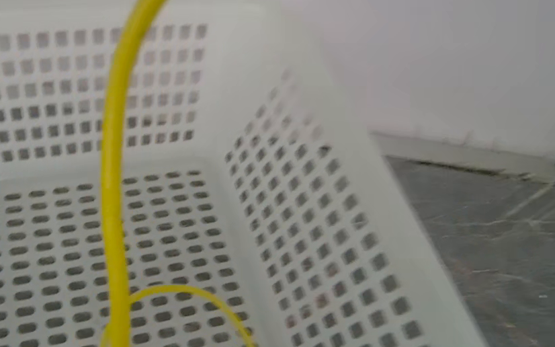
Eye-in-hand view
Question: what's the gap in depth from the surface at (425, 307) to the surface at (236, 184)
(A) 10.6 cm
(B) 35.9 cm
(C) 19.5 cm
(D) 5.7 cm
Answer: (A)

Question: How far back from the lens is the surface at (381, 35)?
(A) 37.4 cm
(B) 22.4 cm
Answer: (A)

Question: Estimate the camera's range to the surface at (254, 136).
(A) 14.8 cm
(B) 30.2 cm
Answer: (B)

Question: How far is the surface at (373, 271) from me, looking through this camera?
(A) 4.9 cm
(B) 8.2 cm
(C) 22.8 cm
(D) 13.7 cm
Answer: (C)

Question: From the camera's point of view, which is nearer: the surface at (148, 86) or the surface at (91, 323)?
(A) the surface at (91, 323)
(B) the surface at (148, 86)
Answer: (A)

Question: Estimate the real-world distance between the surface at (425, 307) and the surface at (148, 86).
(A) 11.6 cm
(B) 19.2 cm
Answer: (B)

